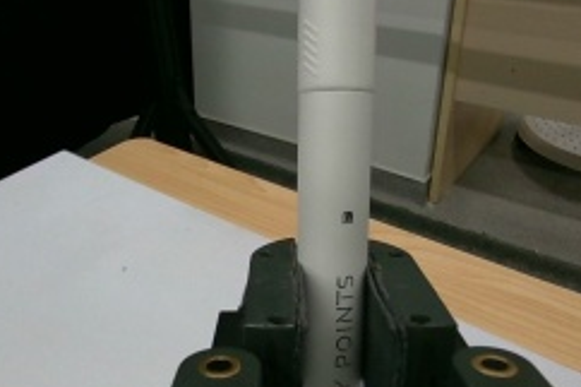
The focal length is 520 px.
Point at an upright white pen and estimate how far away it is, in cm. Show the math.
Location: (334, 203)
Edges: (298, 249), (365, 250)
Size in pixels = sqrt((365 - 298)^2 + (250 - 249)^2) = 67 px
Physical size: about 1.2 cm
Distance = focal length * physical size / size in pixels = 520 * 1.2 / 67 = 9.3 cm
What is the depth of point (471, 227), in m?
1.476
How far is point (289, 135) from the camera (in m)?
1.723
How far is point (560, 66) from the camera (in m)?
1.178
